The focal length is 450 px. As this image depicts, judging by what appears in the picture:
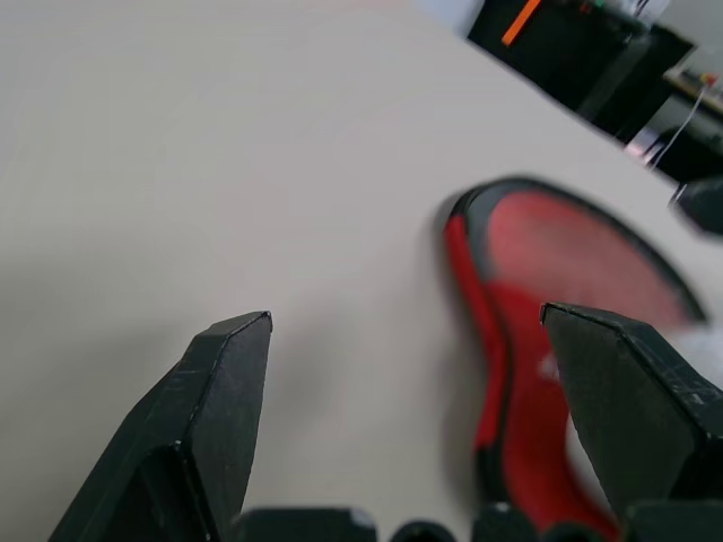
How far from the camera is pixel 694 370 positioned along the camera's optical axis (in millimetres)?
67

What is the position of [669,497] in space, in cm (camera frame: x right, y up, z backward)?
(4.4, -3.2, -6.3)

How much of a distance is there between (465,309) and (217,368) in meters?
0.167

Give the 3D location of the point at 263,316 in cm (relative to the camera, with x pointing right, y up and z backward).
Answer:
(-2.2, -1.0, -10.0)

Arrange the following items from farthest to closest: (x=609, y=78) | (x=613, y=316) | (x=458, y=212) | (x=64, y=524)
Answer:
(x=609, y=78) → (x=458, y=212) → (x=613, y=316) → (x=64, y=524)

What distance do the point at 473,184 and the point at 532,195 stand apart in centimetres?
4.4

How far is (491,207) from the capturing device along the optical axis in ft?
0.887

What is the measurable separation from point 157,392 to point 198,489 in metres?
0.015

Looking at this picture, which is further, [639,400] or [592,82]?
[592,82]

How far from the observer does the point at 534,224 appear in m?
0.279

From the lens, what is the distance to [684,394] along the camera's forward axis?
0.063 meters

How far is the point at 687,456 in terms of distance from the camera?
6.0 cm

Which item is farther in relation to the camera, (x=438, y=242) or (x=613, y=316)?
(x=438, y=242)

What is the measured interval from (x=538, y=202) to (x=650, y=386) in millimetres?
255

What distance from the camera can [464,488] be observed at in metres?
0.150

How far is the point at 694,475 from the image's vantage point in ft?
0.198

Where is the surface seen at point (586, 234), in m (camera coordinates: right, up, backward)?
(0.156, 0.027, -0.306)

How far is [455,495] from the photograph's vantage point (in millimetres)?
148

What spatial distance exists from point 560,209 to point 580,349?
9.80 inches

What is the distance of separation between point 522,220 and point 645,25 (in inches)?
36.20

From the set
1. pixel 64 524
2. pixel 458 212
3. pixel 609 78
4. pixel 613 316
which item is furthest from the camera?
pixel 609 78

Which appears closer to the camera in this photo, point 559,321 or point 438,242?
point 559,321

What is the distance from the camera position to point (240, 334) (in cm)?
8.2
